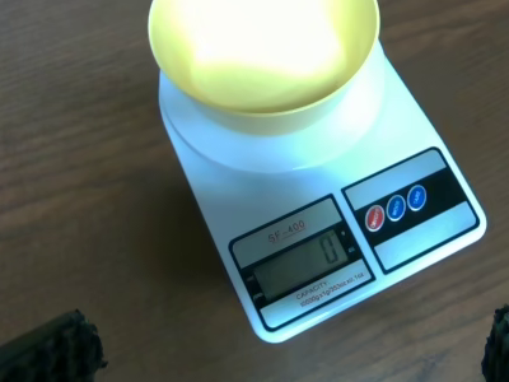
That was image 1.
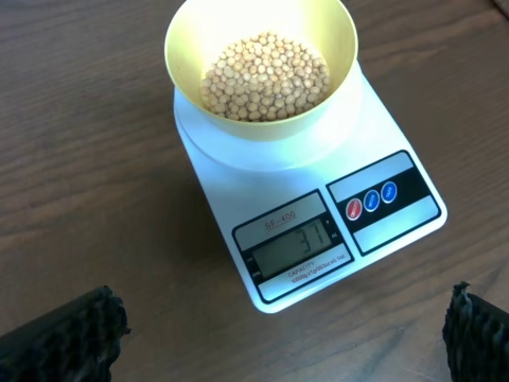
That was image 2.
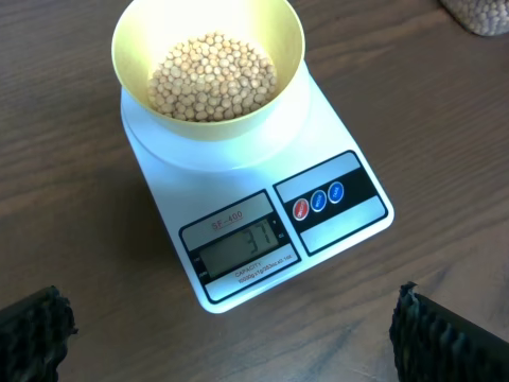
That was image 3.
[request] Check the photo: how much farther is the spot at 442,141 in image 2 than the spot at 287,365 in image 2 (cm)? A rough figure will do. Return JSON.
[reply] {"estimate_cm": 5}
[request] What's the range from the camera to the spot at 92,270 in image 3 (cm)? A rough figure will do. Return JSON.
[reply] {"estimate_cm": 24}
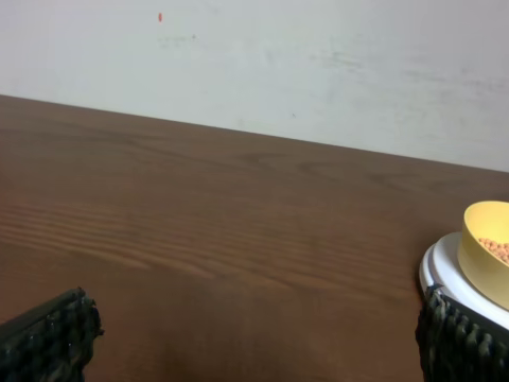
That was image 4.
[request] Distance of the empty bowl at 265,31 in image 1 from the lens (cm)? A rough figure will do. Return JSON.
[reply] {"estimate_cm": 26}
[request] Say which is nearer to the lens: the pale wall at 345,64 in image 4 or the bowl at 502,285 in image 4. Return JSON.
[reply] {"estimate": "bowl"}
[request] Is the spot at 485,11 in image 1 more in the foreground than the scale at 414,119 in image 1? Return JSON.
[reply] {"estimate": false}
